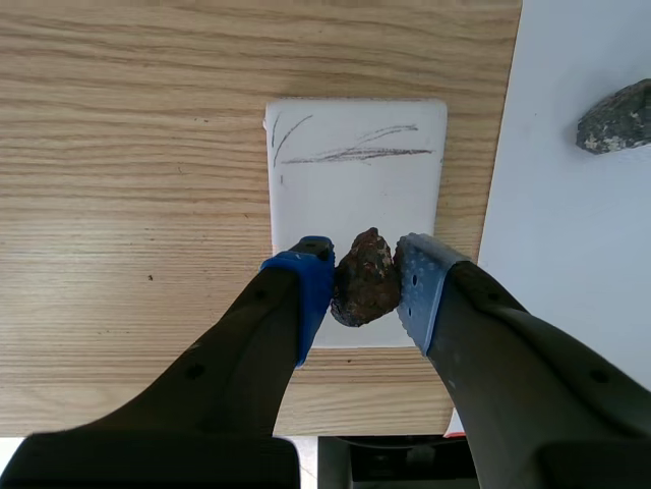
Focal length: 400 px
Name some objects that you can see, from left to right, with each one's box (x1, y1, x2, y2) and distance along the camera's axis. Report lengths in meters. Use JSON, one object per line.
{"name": "dark gray rock", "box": [331, 227, 401, 327], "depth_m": 0.127}
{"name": "white paper sheet", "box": [443, 409, 465, 438], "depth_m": 0.211}
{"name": "white paper sheet", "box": [479, 0, 651, 388], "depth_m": 0.169}
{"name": "dark gray rock", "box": [576, 78, 651, 154], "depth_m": 0.134}

